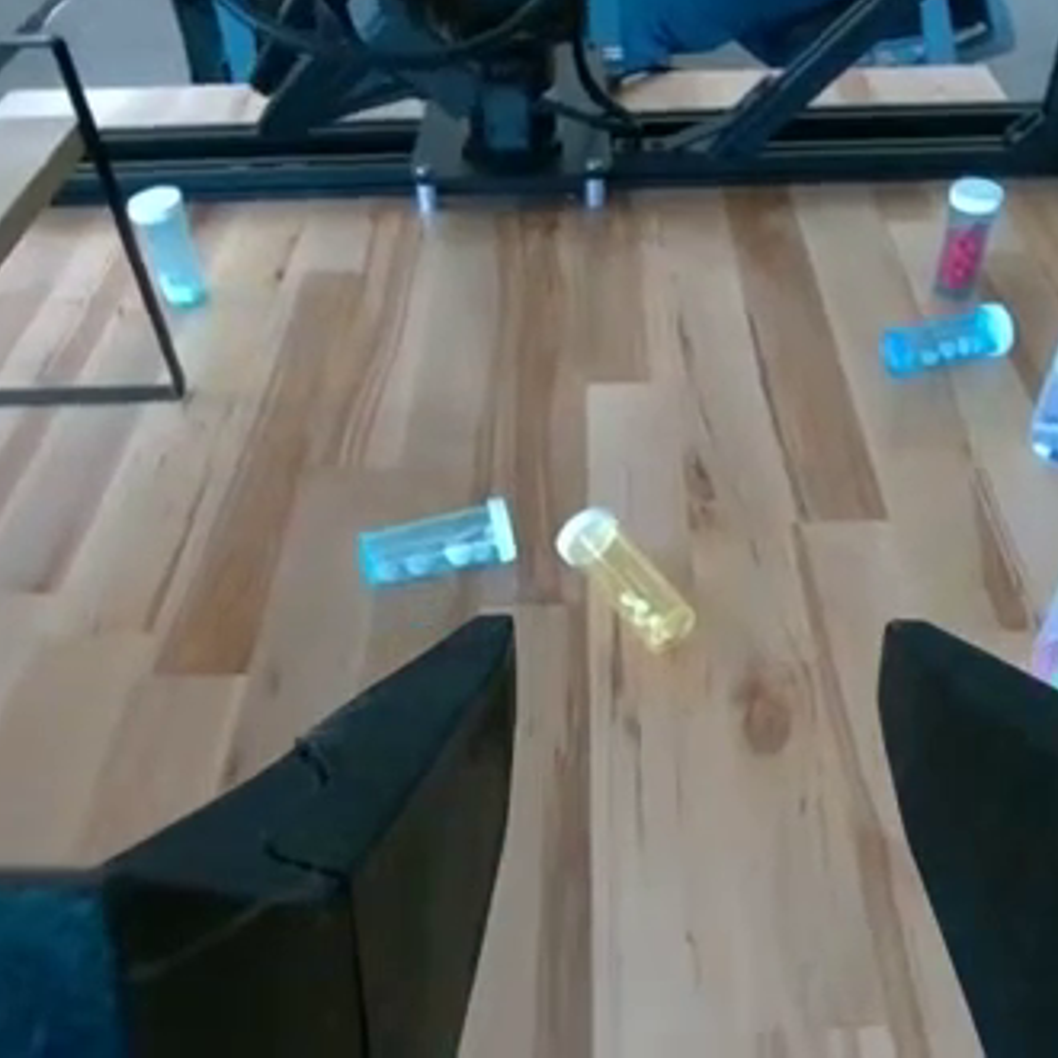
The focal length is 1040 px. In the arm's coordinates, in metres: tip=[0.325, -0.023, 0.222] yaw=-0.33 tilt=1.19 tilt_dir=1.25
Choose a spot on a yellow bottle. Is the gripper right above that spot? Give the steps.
Yellow bottle: pixel (597, 549)
Spot straight below the gripper: below the image
Offset right in the image: about -0.026 m
Offset up in the image: about 0.231 m
Image right, in the arm's axes = (cos(yaw), sin(yaw)) = (cos(-0.33), sin(-0.33)) = (0.946, -0.324)
Image up, in the arm's axes = (-sin(yaw), cos(yaw)) = (0.324, 0.946)
Move = offset right * image right + offset up * image up = -0.026 * (0.946, -0.324) + 0.231 * (0.324, 0.946) = (0.050, 0.227) m
Goal = tip + move = (0.325, -0.023) + (0.050, 0.227) = (0.375, 0.204) m
Length of the move = sqrt(0.050^2 + 0.227^2) = 0.232 m
Lined up (within 0.02 m)? 0.232 >= 0.02, so no
